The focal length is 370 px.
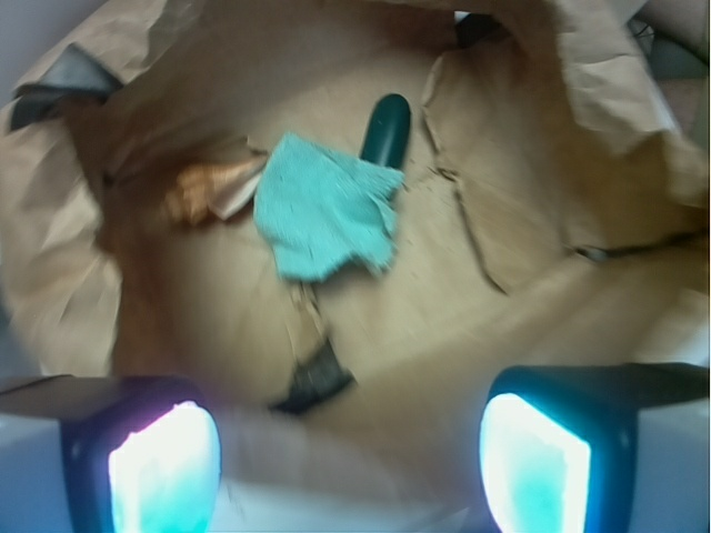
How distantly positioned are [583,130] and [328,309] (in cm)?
15.0

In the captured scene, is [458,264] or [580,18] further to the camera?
[458,264]

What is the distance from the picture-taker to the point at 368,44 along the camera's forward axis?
0.218 m

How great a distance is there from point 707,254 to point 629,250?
2.36 inches

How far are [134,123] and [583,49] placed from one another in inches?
8.33

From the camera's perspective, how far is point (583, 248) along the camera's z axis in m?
0.197

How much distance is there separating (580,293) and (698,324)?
8.5cm

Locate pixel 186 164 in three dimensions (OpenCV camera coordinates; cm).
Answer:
(-9.1, -6.4, 21.7)

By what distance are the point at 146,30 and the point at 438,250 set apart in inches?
6.96

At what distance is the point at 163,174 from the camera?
0.709ft

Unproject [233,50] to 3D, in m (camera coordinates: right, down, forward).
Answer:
(-0.056, -0.120, 0.192)

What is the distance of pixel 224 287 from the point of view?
213 mm

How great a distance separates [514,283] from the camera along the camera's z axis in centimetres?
21.1

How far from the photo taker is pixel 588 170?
0.633 feet

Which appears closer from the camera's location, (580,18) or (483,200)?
(580,18)

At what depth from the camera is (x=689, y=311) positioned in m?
0.096

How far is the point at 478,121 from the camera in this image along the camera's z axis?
0.221m

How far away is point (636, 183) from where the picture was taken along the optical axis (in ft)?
0.486

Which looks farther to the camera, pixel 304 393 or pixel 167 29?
pixel 304 393

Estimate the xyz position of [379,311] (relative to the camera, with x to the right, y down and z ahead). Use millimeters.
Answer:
(24, 23, 214)

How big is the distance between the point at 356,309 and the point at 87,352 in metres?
0.140
